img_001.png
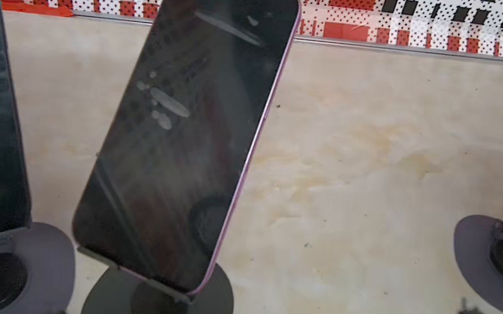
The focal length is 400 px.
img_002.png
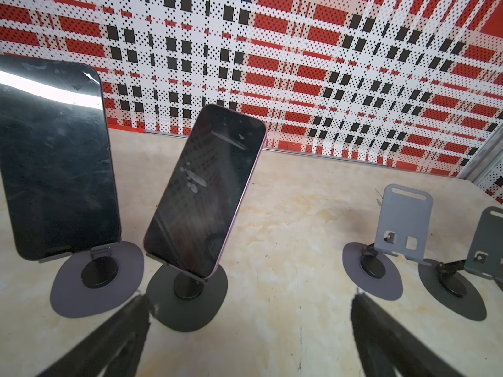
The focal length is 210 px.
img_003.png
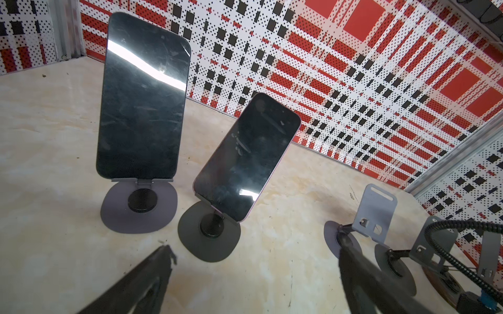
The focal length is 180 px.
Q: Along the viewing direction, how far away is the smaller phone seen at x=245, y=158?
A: Its depth is about 0.213 m.
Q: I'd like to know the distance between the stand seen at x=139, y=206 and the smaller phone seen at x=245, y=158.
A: It comes to 0.147 m.
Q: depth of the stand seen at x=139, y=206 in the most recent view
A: About 0.223 m.
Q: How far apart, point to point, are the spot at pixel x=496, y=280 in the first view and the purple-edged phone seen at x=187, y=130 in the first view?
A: That's roughly 0.245 m.
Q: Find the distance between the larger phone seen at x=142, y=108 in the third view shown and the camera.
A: About 0.179 m.
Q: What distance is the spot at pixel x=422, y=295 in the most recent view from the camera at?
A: 0.324 m, roughly.
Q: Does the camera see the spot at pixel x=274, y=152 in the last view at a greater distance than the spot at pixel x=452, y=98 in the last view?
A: No.
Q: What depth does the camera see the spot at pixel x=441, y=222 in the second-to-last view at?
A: Around 0.429 m.
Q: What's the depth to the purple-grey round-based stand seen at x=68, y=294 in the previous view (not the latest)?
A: Maybe 0.212 m.
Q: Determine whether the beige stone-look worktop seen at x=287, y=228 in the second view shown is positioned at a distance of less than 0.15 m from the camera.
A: No.
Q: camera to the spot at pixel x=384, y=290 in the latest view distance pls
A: Estimated at 0.064 m.
